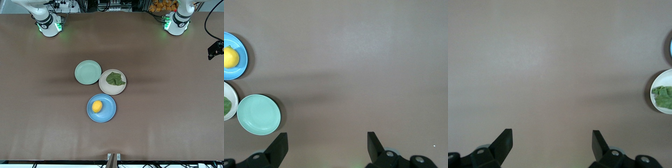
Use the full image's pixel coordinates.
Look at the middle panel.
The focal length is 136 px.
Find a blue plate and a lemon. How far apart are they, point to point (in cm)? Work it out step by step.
Blue plate: at (242, 66), depth ≈ 57.7 cm
Lemon: at (230, 57), depth ≈ 53.2 cm
Difference in the image plane ≈ 3.5 cm
Depth difference = 57.7 − 53.2 = 4.5 cm
Distance = √(difference in the image plane² + depth difference²) = √(3.5² + 4.5²) = 5.7 cm
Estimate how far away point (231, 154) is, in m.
0.690
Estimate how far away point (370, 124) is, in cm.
63.0
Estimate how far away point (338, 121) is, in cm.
63.1
